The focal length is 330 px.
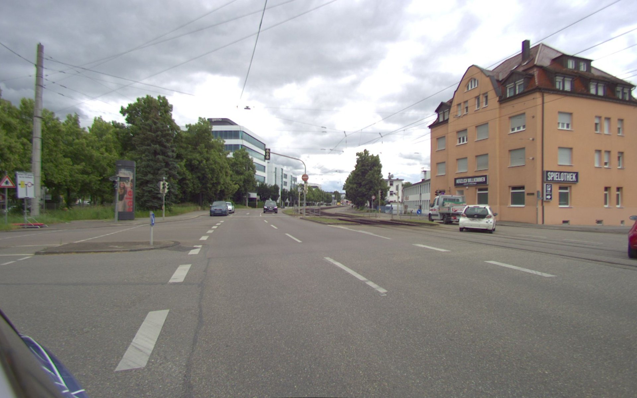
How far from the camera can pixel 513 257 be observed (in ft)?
23.8

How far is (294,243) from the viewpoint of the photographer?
33.1 ft

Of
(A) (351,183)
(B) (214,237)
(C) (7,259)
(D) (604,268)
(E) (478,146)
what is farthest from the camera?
(A) (351,183)

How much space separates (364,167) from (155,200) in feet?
152

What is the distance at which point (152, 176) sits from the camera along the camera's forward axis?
3385 centimetres

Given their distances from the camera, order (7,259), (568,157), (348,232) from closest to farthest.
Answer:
(7,259)
(348,232)
(568,157)

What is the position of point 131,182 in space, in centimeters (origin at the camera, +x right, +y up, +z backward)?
(-1517, 123, -2759)

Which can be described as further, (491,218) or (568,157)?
(568,157)

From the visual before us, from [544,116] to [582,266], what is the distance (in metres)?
29.1

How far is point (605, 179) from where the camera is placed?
31.6m

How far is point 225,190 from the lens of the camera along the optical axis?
64135 millimetres

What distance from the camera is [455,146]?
3872 centimetres

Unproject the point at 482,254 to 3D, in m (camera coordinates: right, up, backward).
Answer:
(3.82, -1.25, -7.48)

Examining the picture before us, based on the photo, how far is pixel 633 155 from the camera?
32.8 meters

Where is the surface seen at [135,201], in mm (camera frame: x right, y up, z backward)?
(-17929, -364, -33351)

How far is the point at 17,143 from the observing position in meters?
34.0

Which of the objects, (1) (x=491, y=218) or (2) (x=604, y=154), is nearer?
(1) (x=491, y=218)

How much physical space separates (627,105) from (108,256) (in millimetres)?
44797

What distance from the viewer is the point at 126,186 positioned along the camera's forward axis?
2714cm

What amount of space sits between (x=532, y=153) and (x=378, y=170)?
41686 mm

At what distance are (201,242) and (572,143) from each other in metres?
34.5

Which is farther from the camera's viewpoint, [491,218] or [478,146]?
[478,146]

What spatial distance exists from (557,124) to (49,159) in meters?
55.6
